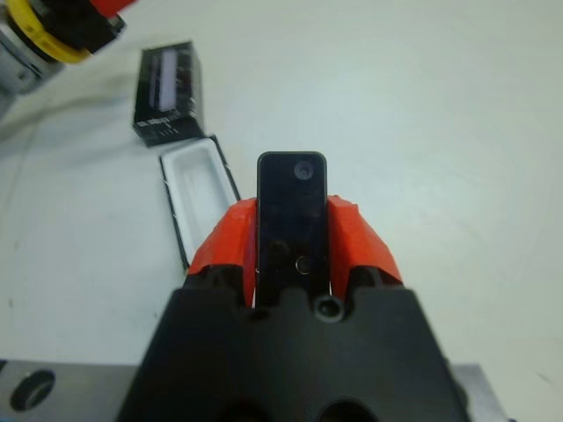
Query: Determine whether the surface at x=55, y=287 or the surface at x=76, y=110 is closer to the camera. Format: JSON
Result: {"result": "surface at x=55, y=287"}
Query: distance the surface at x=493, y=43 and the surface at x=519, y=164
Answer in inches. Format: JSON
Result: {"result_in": 6.2}
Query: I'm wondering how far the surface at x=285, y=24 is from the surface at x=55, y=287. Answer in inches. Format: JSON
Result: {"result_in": 13.6}
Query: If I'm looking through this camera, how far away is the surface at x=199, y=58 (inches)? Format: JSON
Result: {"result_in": 11.3}
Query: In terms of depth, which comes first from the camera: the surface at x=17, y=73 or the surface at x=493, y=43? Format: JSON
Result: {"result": "surface at x=17, y=73"}
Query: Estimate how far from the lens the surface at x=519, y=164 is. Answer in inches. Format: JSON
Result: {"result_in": 7.8}
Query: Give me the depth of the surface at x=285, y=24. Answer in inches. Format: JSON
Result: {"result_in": 12.0}
